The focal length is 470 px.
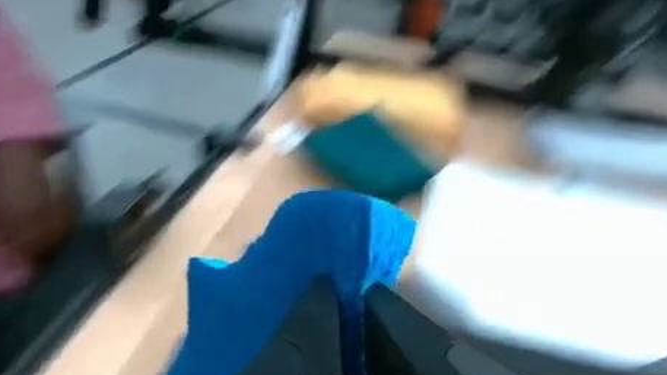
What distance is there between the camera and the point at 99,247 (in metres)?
0.333

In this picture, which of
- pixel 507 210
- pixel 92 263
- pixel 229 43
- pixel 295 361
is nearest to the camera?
pixel 295 361

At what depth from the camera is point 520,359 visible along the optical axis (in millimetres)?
285

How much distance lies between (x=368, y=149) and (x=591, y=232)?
0.214 meters

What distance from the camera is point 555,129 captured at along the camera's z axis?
603 mm

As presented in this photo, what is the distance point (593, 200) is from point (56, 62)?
9.094ft

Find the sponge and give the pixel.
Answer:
(278, 288)

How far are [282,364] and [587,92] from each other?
744 mm

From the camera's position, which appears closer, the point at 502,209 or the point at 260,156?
the point at 502,209

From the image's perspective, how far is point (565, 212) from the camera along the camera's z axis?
1.264ft

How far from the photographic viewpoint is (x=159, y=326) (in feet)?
1.043

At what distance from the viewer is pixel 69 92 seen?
2273mm

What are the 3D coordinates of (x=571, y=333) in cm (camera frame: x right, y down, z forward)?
(14.3, 8.8, 28.5)

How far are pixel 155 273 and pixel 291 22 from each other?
405 millimetres

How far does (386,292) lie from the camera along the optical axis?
0.095 m

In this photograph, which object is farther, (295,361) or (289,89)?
(289,89)

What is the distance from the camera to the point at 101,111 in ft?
7.096

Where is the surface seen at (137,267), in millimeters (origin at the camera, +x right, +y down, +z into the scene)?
(-154, 63, 360)
